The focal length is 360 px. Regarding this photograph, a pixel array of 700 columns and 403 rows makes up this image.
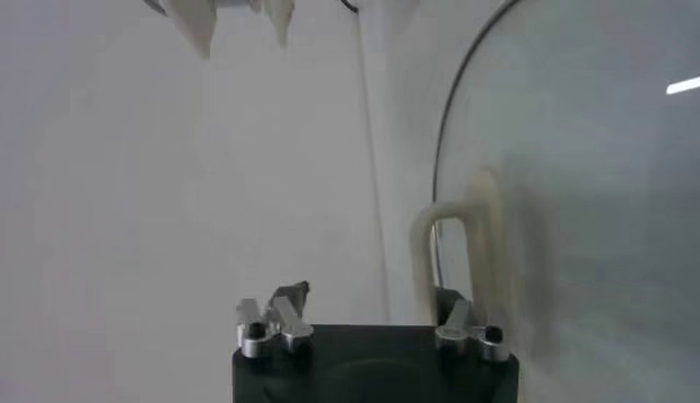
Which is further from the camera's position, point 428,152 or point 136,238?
point 136,238

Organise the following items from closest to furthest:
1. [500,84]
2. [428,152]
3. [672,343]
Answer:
1. [672,343]
2. [500,84]
3. [428,152]

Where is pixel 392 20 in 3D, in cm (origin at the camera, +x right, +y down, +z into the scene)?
(4.4, -20.1, 39.4)

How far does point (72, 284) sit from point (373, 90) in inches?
22.20

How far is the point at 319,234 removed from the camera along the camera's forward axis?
23.52 inches

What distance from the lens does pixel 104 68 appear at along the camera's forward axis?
0.56 metres

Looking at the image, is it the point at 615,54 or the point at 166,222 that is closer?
the point at 615,54

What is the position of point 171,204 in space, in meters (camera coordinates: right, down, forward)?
(-0.294, 0.002, 0.582)

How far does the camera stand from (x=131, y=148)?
575mm

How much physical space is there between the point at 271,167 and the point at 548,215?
0.47 m

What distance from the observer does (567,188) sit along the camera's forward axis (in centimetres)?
17.3

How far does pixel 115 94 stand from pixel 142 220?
8.05 inches

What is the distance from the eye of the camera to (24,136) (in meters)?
0.56

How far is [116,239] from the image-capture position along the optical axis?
0.58 m

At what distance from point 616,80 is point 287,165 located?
0.50 m

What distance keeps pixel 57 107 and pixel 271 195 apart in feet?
1.18

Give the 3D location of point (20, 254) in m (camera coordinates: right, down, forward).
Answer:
(-0.522, 0.081, 0.560)

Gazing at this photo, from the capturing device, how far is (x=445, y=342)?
0.15 metres

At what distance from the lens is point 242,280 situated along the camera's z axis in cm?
59.3

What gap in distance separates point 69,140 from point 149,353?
363 mm

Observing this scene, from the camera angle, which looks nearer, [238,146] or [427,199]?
[427,199]

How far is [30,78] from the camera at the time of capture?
0.55 meters

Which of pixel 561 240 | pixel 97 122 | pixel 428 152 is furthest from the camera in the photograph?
pixel 97 122
